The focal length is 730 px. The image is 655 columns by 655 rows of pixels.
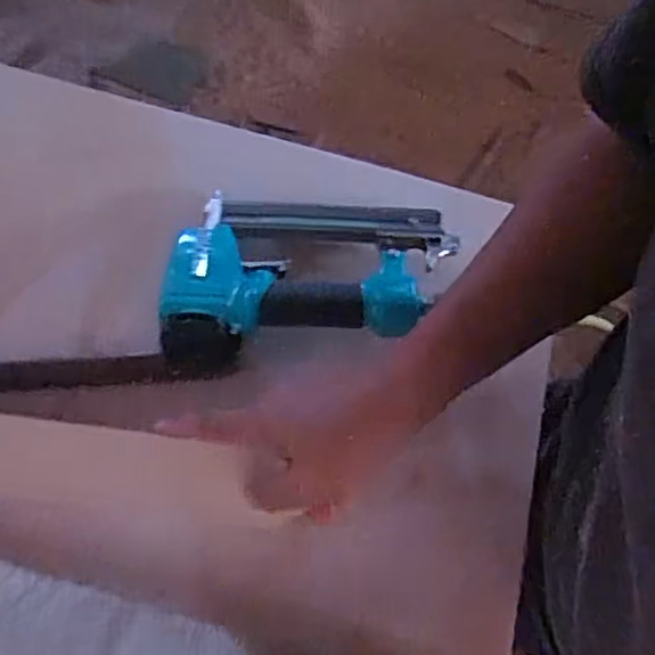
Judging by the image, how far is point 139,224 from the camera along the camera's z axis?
620 millimetres

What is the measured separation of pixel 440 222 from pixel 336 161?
4.70 inches

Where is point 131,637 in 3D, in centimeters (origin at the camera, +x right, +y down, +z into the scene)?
(-11.7, 18.2, 44.8)

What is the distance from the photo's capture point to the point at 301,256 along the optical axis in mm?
588

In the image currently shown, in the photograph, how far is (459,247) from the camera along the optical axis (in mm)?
599

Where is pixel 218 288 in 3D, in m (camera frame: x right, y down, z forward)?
(-0.081, -0.031, 0.540)

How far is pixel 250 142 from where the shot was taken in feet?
2.178

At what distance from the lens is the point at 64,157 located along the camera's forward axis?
0.598 metres

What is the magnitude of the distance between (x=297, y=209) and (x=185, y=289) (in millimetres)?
149

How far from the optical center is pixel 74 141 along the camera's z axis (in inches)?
23.71

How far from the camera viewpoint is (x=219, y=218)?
23.50 inches

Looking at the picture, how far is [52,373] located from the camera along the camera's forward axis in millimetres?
552

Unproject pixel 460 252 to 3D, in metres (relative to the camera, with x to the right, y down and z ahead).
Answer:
(0.108, -0.064, 0.596)

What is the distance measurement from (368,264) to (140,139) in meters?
0.233

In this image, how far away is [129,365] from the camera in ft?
1.840
